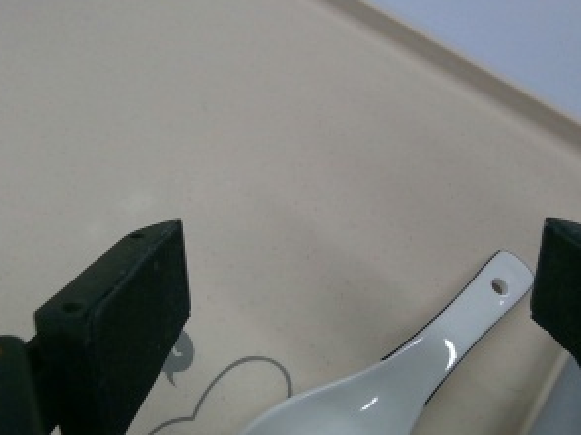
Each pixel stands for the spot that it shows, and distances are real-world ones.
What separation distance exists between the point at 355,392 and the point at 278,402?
0.025 metres

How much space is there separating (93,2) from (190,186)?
132 mm

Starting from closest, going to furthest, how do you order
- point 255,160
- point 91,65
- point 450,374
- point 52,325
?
1. point 52,325
2. point 450,374
3. point 255,160
4. point 91,65

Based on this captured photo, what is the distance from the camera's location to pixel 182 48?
0.712ft

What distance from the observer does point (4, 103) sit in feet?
0.669

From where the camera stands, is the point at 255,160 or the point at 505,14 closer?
the point at 255,160

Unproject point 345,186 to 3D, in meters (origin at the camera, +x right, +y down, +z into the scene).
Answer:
(0.023, -0.013, 0.177)

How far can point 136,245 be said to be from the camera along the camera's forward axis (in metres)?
0.087

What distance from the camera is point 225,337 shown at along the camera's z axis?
15.1 centimetres

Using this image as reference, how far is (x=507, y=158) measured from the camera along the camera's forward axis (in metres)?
0.181

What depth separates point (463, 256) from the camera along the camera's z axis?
161 mm

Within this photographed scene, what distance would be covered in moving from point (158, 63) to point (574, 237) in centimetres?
19.5

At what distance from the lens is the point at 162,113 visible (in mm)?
198

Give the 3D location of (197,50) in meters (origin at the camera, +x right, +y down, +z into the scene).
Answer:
(-0.045, -0.083, 0.216)

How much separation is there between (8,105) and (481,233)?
0.215 meters

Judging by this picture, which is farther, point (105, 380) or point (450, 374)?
point (450, 374)

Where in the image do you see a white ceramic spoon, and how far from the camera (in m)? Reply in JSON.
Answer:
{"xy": [381, 392], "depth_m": 0.137}

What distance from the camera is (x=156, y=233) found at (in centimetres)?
9.2
